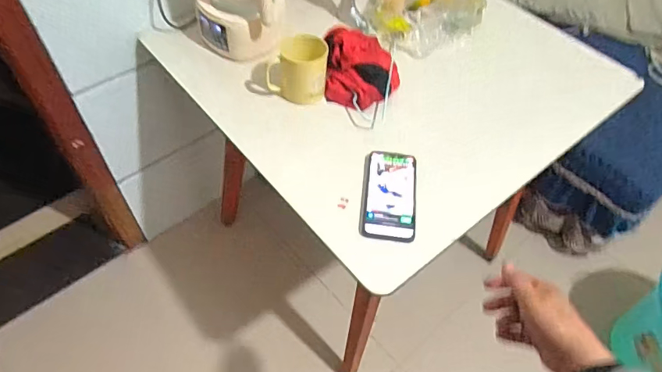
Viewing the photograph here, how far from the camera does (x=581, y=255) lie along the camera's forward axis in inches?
60.21

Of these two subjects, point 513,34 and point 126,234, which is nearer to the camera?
point 513,34

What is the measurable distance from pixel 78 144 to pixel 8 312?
2.104 ft

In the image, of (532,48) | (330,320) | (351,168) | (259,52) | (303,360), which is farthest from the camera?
(330,320)

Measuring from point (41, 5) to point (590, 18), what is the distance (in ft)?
5.225

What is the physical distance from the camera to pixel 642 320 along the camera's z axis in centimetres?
118.4

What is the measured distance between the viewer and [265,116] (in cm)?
86.8

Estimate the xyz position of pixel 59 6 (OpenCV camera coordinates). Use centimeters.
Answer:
(-51.1, -33.7, 86.0)

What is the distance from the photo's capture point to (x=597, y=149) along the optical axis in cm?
129.7

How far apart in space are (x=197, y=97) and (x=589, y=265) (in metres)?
1.343

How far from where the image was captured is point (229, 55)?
0.915 meters

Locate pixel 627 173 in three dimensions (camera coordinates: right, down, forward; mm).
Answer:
(809, -33, 1247)

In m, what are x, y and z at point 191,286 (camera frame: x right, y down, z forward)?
(-0.461, 0.332, 1.512)

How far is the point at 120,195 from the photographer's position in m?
1.244

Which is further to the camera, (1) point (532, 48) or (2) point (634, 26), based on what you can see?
(2) point (634, 26)

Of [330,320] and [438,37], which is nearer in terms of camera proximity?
[438,37]

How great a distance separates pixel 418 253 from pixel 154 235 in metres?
1.072

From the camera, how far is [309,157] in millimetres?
813

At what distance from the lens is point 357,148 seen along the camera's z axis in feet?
2.730

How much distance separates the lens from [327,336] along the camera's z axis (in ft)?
4.614

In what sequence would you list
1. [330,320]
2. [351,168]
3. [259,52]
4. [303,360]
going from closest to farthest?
[351,168] < [259,52] < [303,360] < [330,320]

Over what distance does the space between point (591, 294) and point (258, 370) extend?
3.260ft

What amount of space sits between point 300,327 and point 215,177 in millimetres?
536
